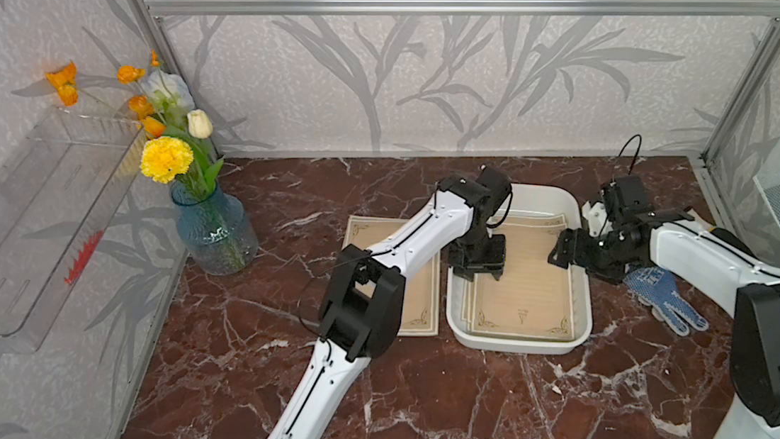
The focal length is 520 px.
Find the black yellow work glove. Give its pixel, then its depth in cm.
(722, 233), 106.8 cm
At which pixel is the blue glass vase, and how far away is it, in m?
(217, 235), 0.946 m
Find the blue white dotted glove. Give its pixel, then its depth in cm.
(652, 287), 99.0 cm
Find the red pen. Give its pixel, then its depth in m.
(89, 247), 0.683 m
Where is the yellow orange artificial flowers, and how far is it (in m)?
(177, 149), 0.790 m
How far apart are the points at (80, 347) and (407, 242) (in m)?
0.578
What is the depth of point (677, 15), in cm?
101.4
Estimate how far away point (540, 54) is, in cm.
108.0
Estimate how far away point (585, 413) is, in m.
0.859
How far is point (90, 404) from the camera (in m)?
0.850
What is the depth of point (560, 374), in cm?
90.2
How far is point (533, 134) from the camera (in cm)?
123.4
